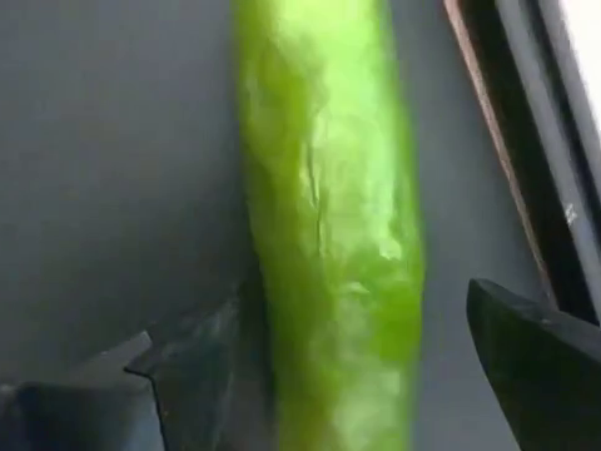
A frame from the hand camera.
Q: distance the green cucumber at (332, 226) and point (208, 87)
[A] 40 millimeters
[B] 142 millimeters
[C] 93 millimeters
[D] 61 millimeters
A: D
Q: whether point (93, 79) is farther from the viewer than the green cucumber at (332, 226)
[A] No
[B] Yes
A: B
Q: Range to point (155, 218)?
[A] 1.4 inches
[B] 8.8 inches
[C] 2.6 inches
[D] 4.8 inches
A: D
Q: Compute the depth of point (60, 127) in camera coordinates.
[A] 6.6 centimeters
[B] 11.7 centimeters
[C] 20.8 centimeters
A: B
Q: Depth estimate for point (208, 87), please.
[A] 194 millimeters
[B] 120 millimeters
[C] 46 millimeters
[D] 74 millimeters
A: B
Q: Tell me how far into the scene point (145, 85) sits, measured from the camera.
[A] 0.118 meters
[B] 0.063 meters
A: A
